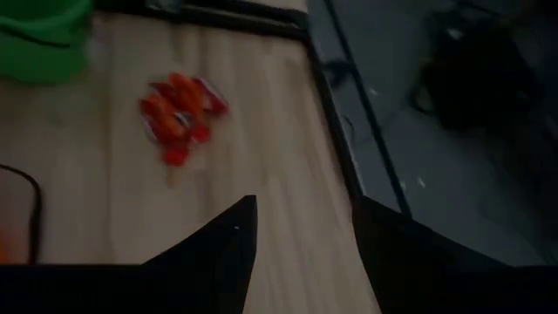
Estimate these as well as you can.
In the camera picture, the jaws need to travel toward the green bucket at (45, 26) by going up.
The camera is separated from the green bucket by 29.8 cm.
The TCP must translate sideways to align with the green bucket, by 26.2 cm to the left.
